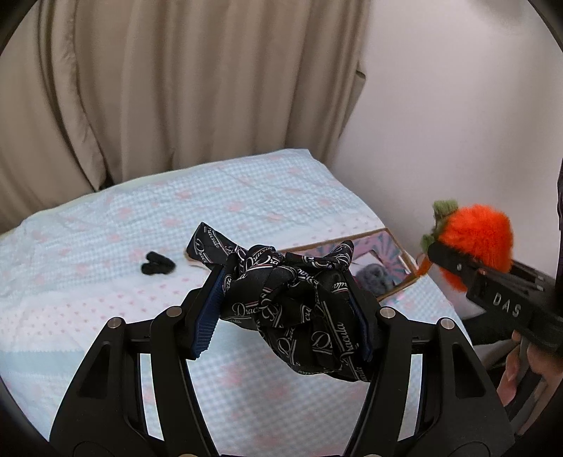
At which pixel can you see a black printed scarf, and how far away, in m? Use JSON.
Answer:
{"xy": [292, 309], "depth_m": 0.095}

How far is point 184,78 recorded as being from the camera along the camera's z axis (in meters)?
0.553

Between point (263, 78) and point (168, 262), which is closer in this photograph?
point (168, 262)

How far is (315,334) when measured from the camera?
3.42 inches

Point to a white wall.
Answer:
[457, 105]

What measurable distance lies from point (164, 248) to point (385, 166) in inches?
32.98

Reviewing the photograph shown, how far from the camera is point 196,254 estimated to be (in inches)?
5.67

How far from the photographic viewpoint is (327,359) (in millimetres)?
79

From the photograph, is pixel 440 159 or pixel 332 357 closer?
pixel 332 357

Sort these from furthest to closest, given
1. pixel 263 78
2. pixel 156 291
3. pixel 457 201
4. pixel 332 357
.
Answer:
pixel 263 78, pixel 457 201, pixel 156 291, pixel 332 357

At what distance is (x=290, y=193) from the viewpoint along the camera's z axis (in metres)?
0.750

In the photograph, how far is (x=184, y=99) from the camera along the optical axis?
1.989 feet

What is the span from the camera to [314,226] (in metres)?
0.673

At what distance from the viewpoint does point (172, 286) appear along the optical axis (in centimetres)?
46.9

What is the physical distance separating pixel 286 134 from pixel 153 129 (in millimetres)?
598

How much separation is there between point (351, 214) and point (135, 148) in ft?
2.649

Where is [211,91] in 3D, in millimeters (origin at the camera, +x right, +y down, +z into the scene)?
(-247, -447, 645)

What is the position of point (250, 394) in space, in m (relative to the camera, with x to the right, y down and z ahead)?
(-0.063, 0.357, 0.325)

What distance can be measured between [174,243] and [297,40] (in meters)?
0.798
